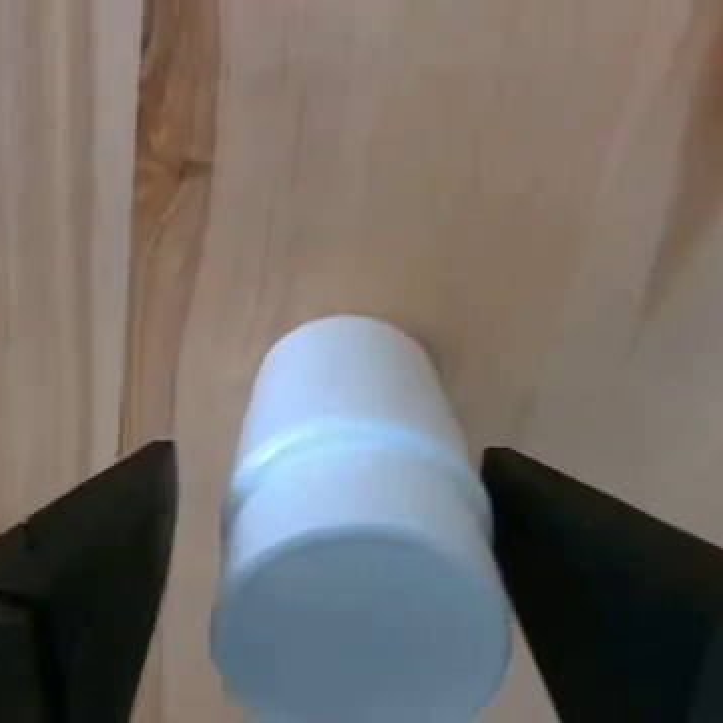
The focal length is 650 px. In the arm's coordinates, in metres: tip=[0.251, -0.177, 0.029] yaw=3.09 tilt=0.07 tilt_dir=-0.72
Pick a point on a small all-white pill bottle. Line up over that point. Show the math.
Small all-white pill bottle: pixel (362, 631)
Going straight down, the gripper lands at: (340, 481)
Gap right in the picture ≈ 0.001 m
Gap up in the picture ≈ 0.001 m
Picture right, in the arm's axes = (cos(yaw), sin(yaw)) = (cos(3.09), sin(3.09)) = (-0.999, 0.052)
Picture up, in the arm's axes = (-sin(yaw), cos(yaw)) = (-0.052, -0.999)
Move = gap right × picture right + gap up × picture up = 0.001 × (-0.999, 0.052) + 0.001 × (-0.052, -0.999) = (-0.001, -0.001) m
Goal = tip + move = (0.251, -0.177) + (-0.001, -0.001) = (0.250, -0.178) m
Distance to move = √((-0.001)² + (-0.001)²) = 0.001 m
Lined up before moving (within 0.02 m)? 0.001 < 0.02, so yes
